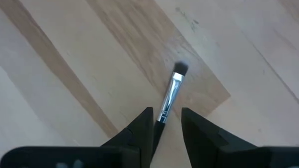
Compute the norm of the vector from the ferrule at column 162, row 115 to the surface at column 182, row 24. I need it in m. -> 0.077 m
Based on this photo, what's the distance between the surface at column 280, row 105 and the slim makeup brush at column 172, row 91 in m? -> 0.091 m
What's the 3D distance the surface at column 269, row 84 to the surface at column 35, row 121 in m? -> 0.191 m
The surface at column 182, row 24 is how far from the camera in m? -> 0.135 m
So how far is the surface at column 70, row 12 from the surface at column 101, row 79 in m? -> 0.062 m
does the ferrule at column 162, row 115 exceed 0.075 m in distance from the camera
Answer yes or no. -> yes
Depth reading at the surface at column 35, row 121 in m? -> 0.127 m
